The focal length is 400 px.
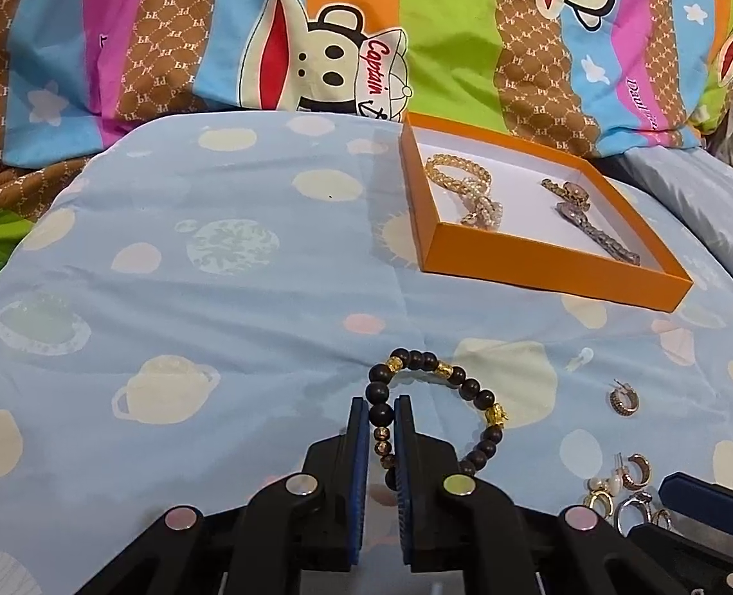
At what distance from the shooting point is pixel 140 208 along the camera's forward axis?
22.0 cm

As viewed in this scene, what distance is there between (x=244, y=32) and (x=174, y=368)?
42.7 centimetres

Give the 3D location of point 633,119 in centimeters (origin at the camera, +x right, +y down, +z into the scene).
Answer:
(44.2, -30.2, 50.2)

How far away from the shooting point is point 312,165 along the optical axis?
289mm

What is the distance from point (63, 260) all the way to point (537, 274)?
27.5cm

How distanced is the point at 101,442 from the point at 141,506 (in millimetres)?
31

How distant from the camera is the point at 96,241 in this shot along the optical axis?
193 mm

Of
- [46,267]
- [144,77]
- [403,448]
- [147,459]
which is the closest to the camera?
[403,448]

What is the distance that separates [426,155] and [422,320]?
210 millimetres

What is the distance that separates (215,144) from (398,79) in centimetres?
27.8

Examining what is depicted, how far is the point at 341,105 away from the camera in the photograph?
0.420m

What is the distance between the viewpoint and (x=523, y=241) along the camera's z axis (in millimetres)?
200

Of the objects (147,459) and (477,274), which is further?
(477,274)

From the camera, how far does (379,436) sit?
0.133 m

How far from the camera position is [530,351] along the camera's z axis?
183mm

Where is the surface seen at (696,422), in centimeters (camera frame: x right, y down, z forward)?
(19.0, 7.2, 16.2)

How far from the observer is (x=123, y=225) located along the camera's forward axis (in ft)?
0.677

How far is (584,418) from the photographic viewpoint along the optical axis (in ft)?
0.522

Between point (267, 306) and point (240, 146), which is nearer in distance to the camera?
point (267, 306)

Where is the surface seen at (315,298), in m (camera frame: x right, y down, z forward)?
(-0.025, 0.000, 0.189)

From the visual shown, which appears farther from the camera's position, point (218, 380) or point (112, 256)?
point (112, 256)

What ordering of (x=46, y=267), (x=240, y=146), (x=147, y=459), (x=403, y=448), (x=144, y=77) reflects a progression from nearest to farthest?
(x=403, y=448) → (x=147, y=459) → (x=46, y=267) → (x=240, y=146) → (x=144, y=77)

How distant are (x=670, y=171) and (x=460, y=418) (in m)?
0.553
